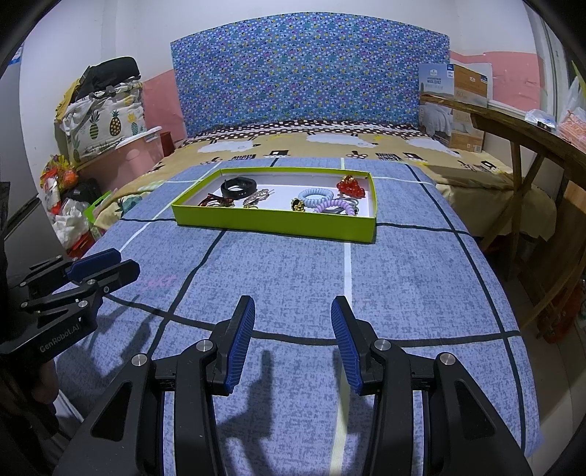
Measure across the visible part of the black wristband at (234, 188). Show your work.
True span ~ 5.9 cm
Edges: (221, 192), (256, 183)
Span in pixels = sqrt((256 - 221)**2 + (192 - 183)**2) = 36 px
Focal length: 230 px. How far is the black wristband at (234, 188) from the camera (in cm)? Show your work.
Distance from the camera = focal length * true span / span in pixels = 230 * 5.9 / 36 = 37.7 cm
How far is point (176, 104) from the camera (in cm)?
125.0
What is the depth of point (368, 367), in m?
0.067
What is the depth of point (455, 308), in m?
0.162
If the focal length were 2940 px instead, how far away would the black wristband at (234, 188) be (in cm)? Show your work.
Distance from the camera = focal length * true span / span in pixels = 2940 * 5.9 / 36 = 481.8 cm
